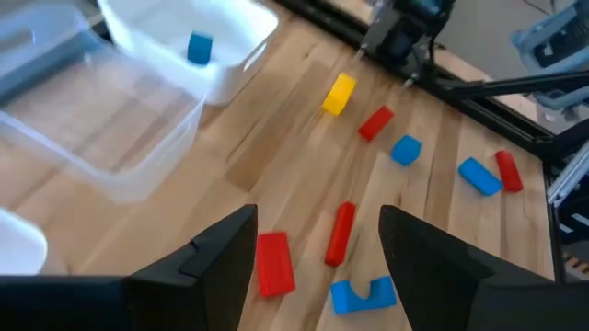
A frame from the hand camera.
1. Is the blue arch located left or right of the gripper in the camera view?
right
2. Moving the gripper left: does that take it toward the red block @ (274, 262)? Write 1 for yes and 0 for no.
1
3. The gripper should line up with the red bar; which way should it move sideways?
right
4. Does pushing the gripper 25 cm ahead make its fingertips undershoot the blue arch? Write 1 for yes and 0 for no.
0
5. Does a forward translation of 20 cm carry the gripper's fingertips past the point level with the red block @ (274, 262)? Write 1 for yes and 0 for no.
1
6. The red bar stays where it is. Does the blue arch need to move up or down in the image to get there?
up
